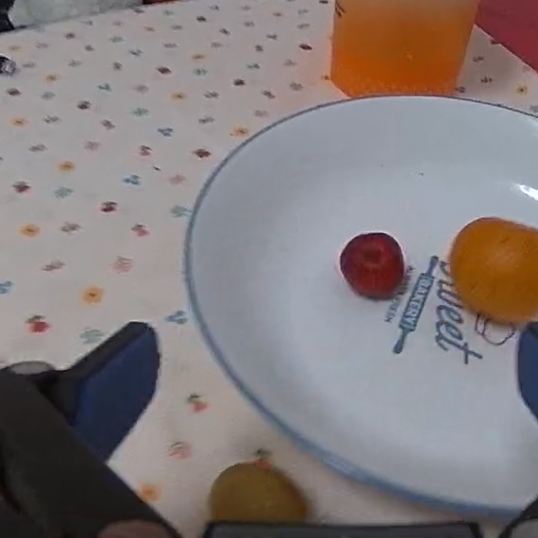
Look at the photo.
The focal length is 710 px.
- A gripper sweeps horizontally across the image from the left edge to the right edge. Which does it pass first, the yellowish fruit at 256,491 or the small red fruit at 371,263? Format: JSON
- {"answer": "the yellowish fruit"}
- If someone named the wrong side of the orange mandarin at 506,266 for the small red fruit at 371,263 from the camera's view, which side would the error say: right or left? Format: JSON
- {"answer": "right"}
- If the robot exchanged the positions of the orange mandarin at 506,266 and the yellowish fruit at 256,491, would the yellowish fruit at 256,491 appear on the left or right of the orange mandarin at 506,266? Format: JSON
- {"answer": "right"}
